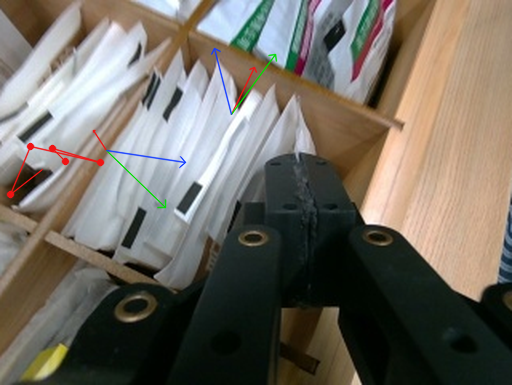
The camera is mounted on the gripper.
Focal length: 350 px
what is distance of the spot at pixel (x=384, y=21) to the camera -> around 12.6 centimeters
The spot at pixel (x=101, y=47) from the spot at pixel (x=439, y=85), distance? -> around 10.6 centimeters
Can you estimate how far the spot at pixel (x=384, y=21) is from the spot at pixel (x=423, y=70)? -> around 2.9 centimeters
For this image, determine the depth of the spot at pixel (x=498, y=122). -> around 19.5 centimeters
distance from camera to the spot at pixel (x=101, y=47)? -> around 10.8 centimeters
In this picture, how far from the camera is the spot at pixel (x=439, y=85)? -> around 10.8 centimeters
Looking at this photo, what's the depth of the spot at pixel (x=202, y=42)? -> around 10.5 centimeters
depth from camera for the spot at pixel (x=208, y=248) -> around 9.5 centimeters
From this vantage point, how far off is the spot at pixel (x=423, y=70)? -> around 11.0 centimeters
